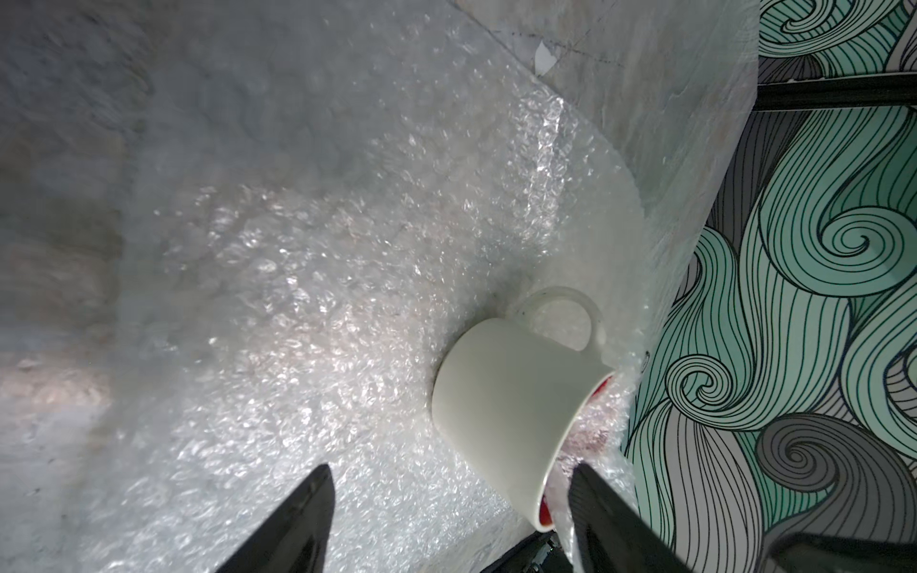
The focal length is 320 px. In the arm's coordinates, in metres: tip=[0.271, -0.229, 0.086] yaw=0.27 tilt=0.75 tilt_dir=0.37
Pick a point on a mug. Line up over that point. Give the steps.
Mug: pixel (511, 396)
Spot straight below the gripper: (339, 356)
Error right in the image ≈ 0.064 m
Error up in the image ≈ -0.028 m
Image right, in the arm's axes = (cos(yaw), sin(yaw)) = (cos(0.27), sin(0.27)) = (0.964, 0.267)
Image up, in the arm's axes = (-sin(yaw), cos(yaw)) = (-0.267, 0.964)
Move = error right × image right + error up × image up = 0.064 × (0.964, 0.267) + (-0.028) × (-0.267, 0.964) = (0.069, -0.010) m
Goal = tip + move = (0.271, -0.229) + (0.069, -0.010) = (0.340, -0.239) m
Distance to move = √(0.069² + (-0.010)²) = 0.070 m
Lined up already (within 0.02 m)? 0.070 ≥ 0.02, so no
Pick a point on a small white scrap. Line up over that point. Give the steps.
Small white scrap: pixel (542, 56)
Spot straight below the gripper: (339, 356)
Error right in the image ≈ 0.140 m
Error up in the image ≈ 0.127 m
Image right, in the arm's axes = (cos(yaw), sin(yaw)) = (cos(0.27), sin(0.27)) = (0.964, 0.267)
Image up, in the arm's axes = (-sin(yaw), cos(yaw)) = (-0.267, 0.964)
Move = error right × image right + error up × image up = 0.140 × (0.964, 0.267) + 0.127 × (-0.267, 0.964) = (0.101, 0.160) m
Goal = tip + move = (0.271, -0.229) + (0.101, 0.160) = (0.372, -0.069) m
Distance to move = √(0.101² + 0.160²) = 0.189 m
Lined up already (within 0.02 m)? 0.189 ≥ 0.02, so no
